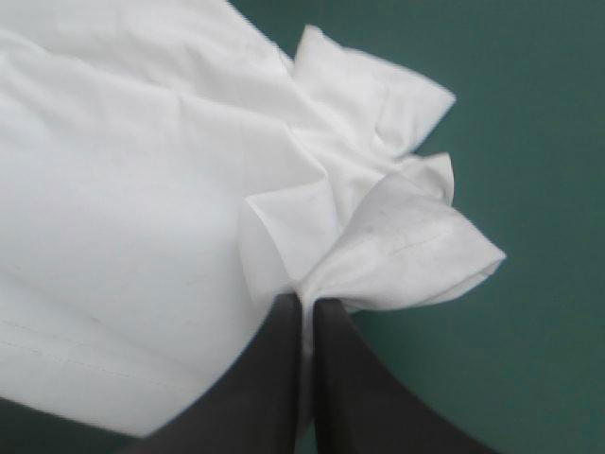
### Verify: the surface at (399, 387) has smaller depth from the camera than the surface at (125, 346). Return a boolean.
True

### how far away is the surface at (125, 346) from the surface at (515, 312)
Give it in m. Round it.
0.23 m or so.

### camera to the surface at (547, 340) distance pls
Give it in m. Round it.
It's roughly 0.28 m from the lens.

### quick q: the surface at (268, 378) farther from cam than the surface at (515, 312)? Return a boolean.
False

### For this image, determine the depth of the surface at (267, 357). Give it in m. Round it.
Roughly 0.09 m.

